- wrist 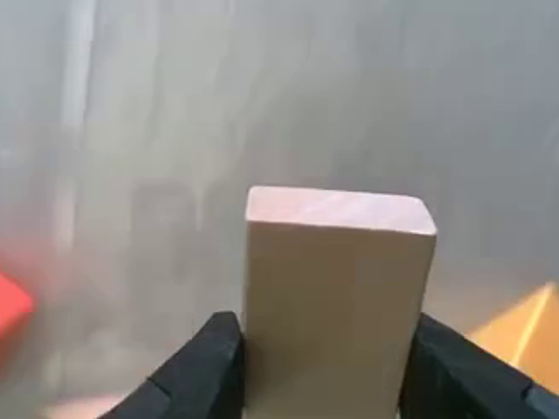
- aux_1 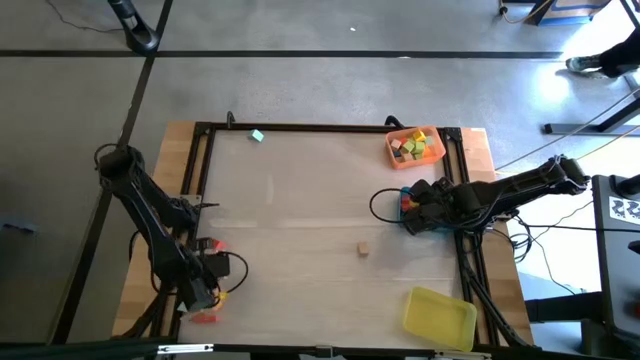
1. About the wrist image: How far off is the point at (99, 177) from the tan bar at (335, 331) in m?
Estimated: 0.11 metres.
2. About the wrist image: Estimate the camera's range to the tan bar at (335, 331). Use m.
The camera is 0.09 metres from the tan bar at (335, 331).
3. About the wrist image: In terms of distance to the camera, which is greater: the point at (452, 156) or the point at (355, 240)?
That's the point at (452, 156).
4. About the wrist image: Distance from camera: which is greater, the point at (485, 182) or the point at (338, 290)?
The point at (485, 182) is further.
